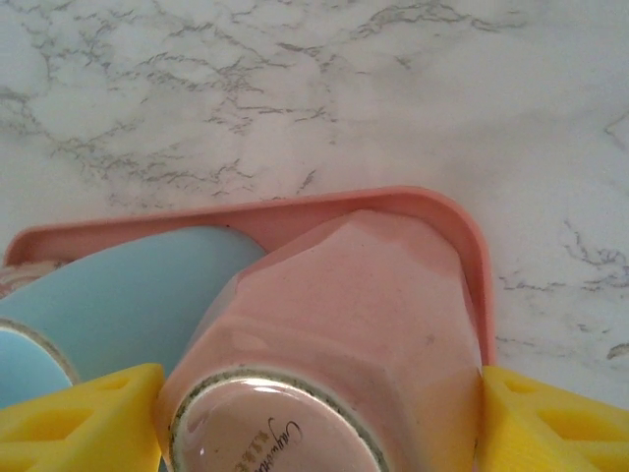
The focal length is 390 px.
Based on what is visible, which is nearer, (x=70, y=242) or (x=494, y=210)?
(x=494, y=210)

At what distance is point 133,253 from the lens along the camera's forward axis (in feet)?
0.46

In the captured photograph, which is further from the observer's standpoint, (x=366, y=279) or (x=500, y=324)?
(x=500, y=324)

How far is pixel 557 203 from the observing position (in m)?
0.15

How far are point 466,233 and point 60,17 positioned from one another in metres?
0.24

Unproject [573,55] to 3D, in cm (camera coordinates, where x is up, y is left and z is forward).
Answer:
(6.9, -9.8, 14.5)

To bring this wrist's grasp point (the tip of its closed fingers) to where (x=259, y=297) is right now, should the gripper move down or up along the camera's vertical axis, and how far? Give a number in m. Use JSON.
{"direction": "up", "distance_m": 0.024}

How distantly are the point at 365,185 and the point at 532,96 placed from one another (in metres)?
0.07

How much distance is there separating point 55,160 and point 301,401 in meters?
0.23

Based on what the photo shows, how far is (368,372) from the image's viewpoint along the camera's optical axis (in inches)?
2.65

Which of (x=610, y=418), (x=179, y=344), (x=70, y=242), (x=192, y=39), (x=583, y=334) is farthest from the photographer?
(x=70, y=242)

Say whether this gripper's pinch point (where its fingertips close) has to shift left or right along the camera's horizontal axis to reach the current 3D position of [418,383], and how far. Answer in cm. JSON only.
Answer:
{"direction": "right", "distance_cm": 1.9}

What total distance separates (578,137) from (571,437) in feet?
0.41

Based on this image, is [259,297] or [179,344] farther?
[179,344]

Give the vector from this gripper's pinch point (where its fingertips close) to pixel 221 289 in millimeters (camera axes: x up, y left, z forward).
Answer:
(16, 37, 60)

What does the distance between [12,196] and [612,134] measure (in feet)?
1.03

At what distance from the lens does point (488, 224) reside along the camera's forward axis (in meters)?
0.16

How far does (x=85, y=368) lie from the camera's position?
0.10m

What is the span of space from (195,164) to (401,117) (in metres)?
0.10

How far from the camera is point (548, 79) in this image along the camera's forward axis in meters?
0.15

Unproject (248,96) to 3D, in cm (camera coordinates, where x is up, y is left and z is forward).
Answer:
(6.8, 3.2, 18.5)

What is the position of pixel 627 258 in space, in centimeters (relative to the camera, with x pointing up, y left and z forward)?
(-0.7, -12.2, 14.9)

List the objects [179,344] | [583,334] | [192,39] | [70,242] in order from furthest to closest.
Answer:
[70,242] > [192,39] > [583,334] > [179,344]

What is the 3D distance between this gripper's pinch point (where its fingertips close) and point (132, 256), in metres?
0.09

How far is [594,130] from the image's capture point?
146 mm

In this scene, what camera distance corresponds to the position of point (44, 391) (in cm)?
10.1

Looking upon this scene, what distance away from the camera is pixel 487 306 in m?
0.16
